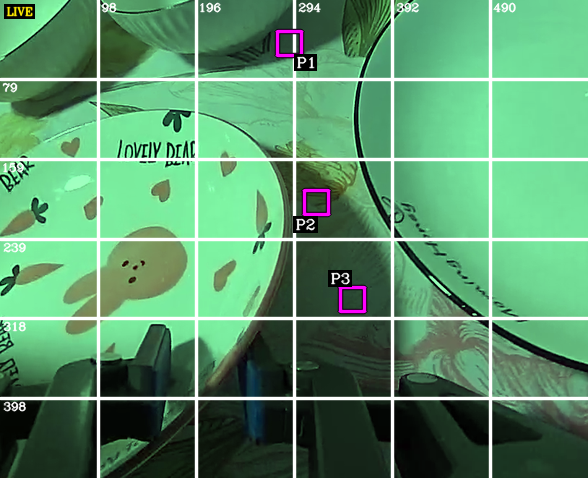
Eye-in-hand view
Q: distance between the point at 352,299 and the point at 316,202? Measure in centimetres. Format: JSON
{"answer_cm": 4.7}
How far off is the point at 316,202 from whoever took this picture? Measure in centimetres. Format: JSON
{"answer_cm": 22.3}
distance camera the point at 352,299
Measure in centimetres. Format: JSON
{"answer_cm": 19.7}
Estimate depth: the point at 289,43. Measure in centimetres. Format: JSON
{"answer_cm": 27.6}
